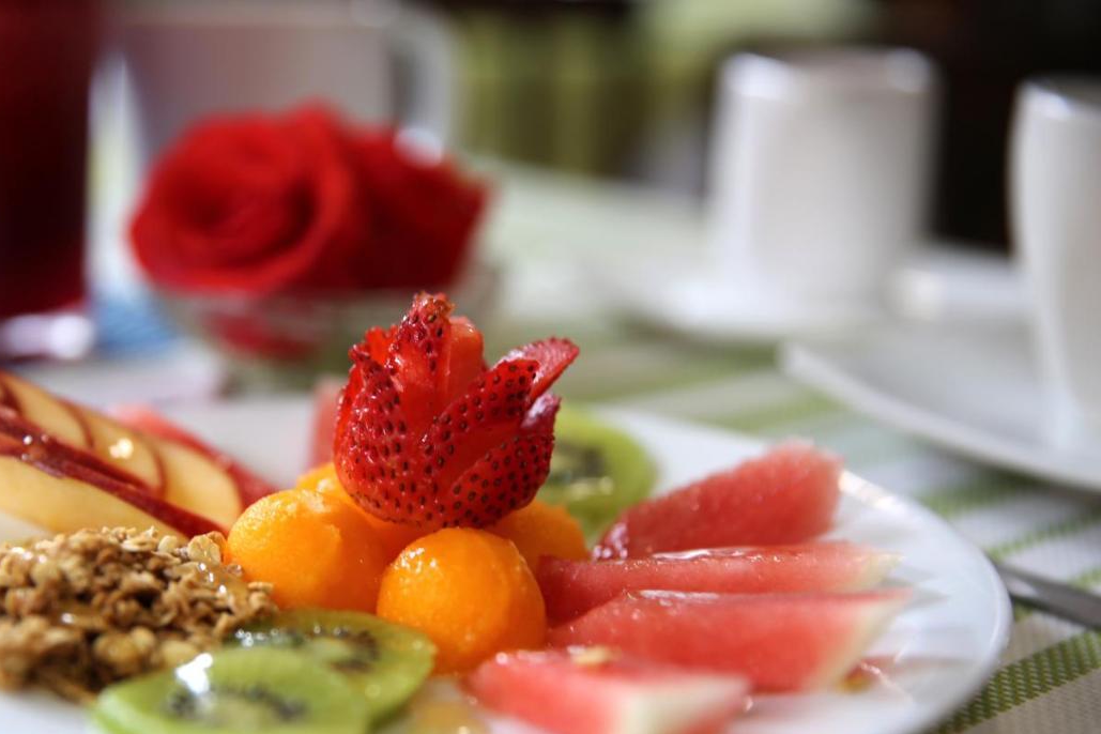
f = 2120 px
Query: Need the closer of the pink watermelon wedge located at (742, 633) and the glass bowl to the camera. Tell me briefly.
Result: The pink watermelon wedge is in front.
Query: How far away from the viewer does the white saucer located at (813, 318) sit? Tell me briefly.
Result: Roughly 67.9 centimetres from the viewpoint.
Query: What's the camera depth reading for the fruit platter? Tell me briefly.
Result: Somewhere near 41.1 centimetres.
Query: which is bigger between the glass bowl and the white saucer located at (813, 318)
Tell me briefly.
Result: I'd go with the white saucer.
